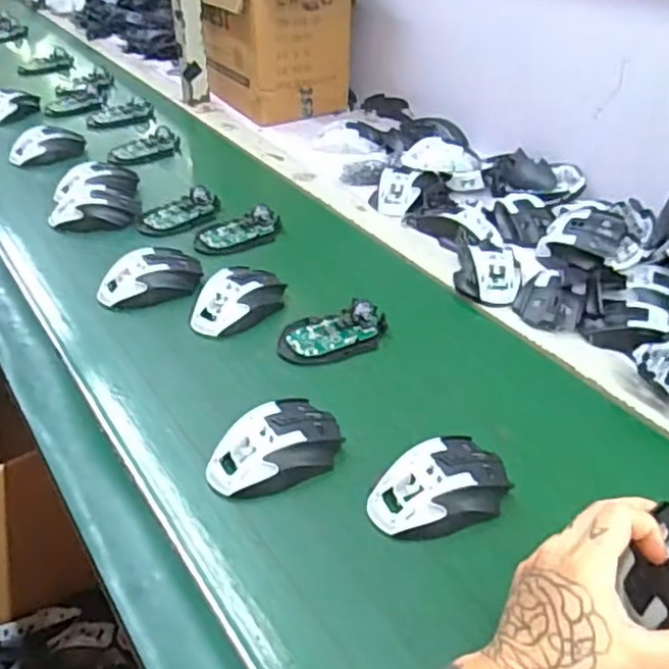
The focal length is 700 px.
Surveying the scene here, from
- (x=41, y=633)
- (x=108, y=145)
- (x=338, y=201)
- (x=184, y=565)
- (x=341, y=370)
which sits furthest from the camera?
(x=108, y=145)

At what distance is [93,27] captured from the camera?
167.8 centimetres

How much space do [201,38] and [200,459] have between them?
0.879 meters

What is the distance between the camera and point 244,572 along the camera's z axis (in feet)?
1.664

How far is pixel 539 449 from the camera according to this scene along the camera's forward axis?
0.593 metres

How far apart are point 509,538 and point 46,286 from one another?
0.584 meters

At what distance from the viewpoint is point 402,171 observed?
0.967 meters

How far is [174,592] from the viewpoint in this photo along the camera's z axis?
48.6 cm

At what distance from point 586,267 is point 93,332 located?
551 millimetres

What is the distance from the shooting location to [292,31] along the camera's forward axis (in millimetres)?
1135

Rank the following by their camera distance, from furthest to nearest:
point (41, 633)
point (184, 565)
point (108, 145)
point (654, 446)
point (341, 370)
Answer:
point (108, 145) → point (41, 633) → point (341, 370) → point (654, 446) → point (184, 565)

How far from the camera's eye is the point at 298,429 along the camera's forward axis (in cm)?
57.5

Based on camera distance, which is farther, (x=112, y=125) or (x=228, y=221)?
(x=112, y=125)

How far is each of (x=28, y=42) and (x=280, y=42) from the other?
0.953 meters

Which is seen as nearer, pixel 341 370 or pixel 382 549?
pixel 382 549

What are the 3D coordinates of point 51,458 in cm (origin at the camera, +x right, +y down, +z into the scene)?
(-22.9, 10.0, 56.2)

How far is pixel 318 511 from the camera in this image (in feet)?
1.806

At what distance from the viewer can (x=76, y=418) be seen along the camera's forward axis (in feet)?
2.097

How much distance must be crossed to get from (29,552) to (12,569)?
0.028 metres

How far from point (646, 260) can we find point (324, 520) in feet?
1.629

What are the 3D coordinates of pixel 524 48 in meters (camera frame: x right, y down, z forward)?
(0.268, -0.404, 0.982)

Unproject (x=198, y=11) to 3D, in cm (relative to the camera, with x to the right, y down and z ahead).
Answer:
(-23.0, -54.6, 117.8)

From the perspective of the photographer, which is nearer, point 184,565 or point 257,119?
point 184,565
